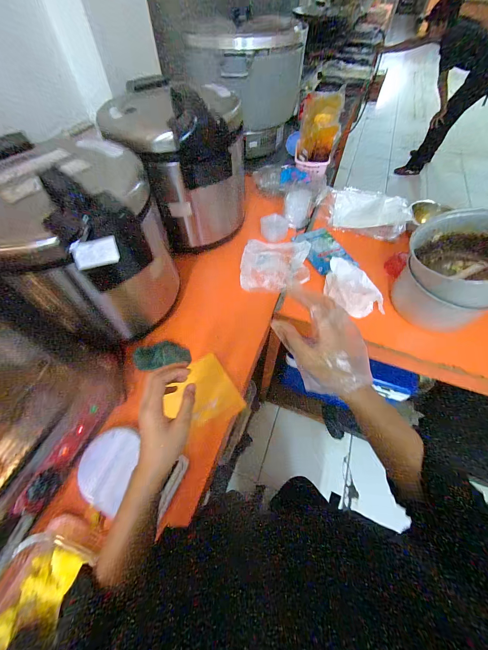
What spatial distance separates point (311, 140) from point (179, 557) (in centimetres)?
132.8

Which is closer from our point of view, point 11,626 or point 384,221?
point 11,626

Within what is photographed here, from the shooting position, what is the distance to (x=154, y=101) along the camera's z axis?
675 millimetres

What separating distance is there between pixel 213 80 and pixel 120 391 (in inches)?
41.89

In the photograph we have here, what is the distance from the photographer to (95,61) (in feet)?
2.470

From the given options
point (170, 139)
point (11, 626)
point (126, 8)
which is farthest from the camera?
point (126, 8)

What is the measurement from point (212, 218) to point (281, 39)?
719 millimetres

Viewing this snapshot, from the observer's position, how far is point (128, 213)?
46.1 cm

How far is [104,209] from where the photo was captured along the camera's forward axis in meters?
0.425

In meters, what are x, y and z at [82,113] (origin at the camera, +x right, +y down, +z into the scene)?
(-0.527, -0.693, 0.822)

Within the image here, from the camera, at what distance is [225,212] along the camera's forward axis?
2.727ft

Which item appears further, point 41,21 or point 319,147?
point 319,147

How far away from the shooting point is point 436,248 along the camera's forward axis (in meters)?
0.676

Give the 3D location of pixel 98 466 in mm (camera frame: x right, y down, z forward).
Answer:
(-289, 282, 501)

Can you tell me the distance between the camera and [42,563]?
0.426 metres

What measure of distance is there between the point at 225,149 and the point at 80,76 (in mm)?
579

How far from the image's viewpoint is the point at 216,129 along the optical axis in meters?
0.585

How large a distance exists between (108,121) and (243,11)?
89.8cm

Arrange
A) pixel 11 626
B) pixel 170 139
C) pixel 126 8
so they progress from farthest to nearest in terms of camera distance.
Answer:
pixel 126 8 → pixel 170 139 → pixel 11 626

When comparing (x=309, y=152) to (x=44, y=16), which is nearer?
(x=44, y=16)

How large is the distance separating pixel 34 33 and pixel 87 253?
78.0 centimetres

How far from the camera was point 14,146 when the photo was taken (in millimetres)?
498

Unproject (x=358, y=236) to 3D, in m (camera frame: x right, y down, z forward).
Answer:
(0.417, -0.320, 0.912)
